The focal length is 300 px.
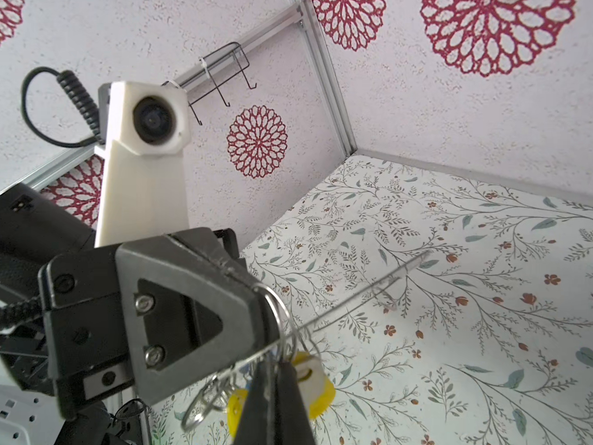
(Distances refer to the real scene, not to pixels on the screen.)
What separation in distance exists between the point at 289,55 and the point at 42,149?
0.556 meters

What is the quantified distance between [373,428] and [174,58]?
26.42 inches

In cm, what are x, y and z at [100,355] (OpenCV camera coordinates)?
(-8.7, 5.5, 12.8)

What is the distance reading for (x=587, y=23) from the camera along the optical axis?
37.9 centimetres

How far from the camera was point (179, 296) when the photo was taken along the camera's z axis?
0.436 feet

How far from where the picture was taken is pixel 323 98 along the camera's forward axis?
803 millimetres

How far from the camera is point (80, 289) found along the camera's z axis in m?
0.121

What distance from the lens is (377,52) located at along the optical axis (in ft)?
2.059

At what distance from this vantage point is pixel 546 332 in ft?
1.222

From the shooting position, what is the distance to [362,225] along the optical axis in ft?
2.032

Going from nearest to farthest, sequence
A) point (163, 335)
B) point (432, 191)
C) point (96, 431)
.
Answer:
point (163, 335), point (96, 431), point (432, 191)

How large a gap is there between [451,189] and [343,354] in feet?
1.191

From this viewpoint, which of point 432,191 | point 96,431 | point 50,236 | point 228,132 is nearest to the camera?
point 50,236

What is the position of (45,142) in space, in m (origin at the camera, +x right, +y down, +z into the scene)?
(-0.458, -0.137, 0.500)

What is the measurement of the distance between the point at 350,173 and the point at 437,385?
0.496m

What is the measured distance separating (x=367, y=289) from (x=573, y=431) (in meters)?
0.252

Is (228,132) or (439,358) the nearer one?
(439,358)

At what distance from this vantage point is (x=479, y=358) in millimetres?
380

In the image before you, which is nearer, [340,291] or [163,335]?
[163,335]

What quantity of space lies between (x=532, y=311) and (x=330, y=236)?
1.106 feet

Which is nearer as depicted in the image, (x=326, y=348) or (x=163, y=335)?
(x=163, y=335)

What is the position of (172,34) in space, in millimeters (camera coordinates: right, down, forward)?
(-248, -352, 560)

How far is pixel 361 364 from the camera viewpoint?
0.427m
